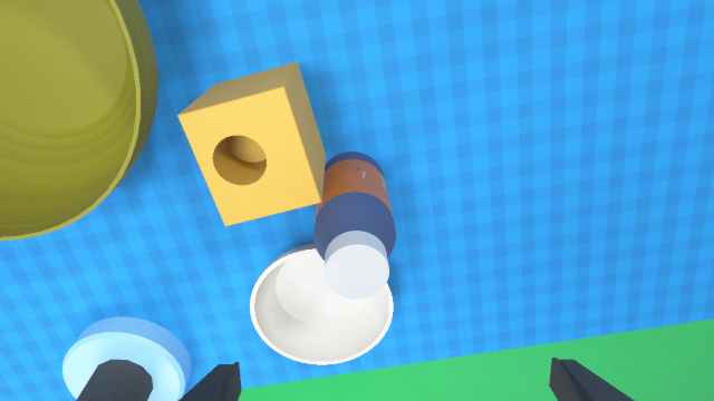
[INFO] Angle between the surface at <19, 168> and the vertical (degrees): 37
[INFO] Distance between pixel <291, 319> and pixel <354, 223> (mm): 158
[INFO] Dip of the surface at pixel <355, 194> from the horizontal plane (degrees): 89
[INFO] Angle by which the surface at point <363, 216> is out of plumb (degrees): 22
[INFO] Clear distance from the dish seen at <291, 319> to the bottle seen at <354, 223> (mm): 15
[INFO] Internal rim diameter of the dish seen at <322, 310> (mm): 92
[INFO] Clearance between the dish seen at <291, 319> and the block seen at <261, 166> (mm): 49
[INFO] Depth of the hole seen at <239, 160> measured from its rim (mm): 33
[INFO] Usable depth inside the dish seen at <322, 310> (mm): 26
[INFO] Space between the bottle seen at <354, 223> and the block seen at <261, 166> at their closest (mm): 4
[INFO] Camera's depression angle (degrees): 65
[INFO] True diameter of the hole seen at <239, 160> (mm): 26
